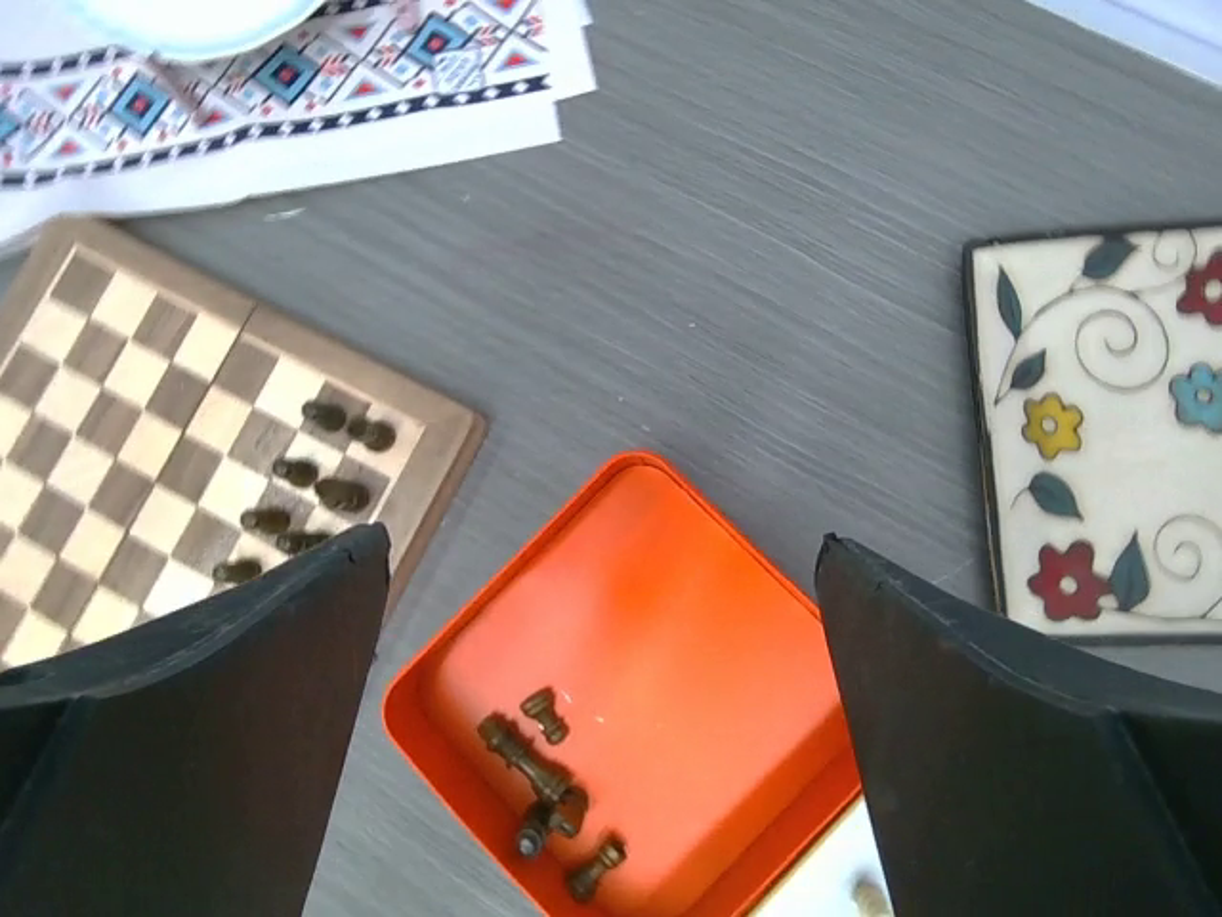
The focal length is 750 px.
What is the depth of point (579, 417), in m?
0.417
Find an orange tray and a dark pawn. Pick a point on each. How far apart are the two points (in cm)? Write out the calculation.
Orange tray: at (680, 654), depth ~ 39.3 cm
Dark pawn: at (340, 495), depth ~ 38.8 cm
Difference in the image plane ~ 19.6 cm
Depth difference = 39.3 - 38.8 = 0.5 cm
Distance = sqrt(difference in the image plane**2 + depth difference**2) = sqrt(19.6**2 + 0.5**2) = 19.6 cm
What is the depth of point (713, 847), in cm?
37.8
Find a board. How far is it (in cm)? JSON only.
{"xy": [155, 386], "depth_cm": 41.2}
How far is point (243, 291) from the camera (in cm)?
44.3
